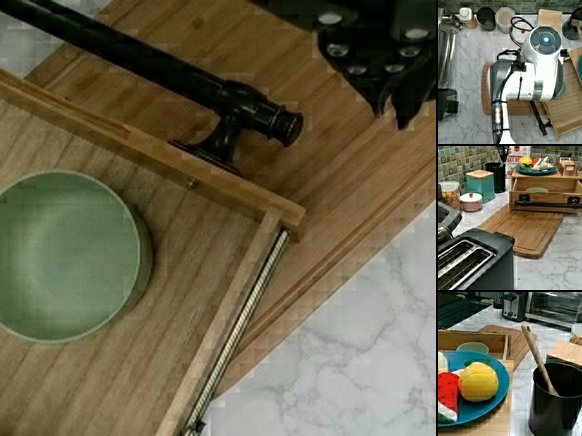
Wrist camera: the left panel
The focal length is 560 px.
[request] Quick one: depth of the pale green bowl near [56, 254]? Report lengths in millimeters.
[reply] 443mm from the camera.
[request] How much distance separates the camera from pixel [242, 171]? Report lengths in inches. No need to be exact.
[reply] Roughly 17in.
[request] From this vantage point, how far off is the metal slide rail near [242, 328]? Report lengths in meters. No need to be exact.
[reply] Its depth is about 0.37m.
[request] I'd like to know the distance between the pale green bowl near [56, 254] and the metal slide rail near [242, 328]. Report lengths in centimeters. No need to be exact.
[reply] That's roughly 16cm.
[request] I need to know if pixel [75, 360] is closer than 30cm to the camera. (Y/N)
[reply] N.
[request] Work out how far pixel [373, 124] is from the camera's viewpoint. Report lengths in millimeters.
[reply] Somewhere near 431mm.
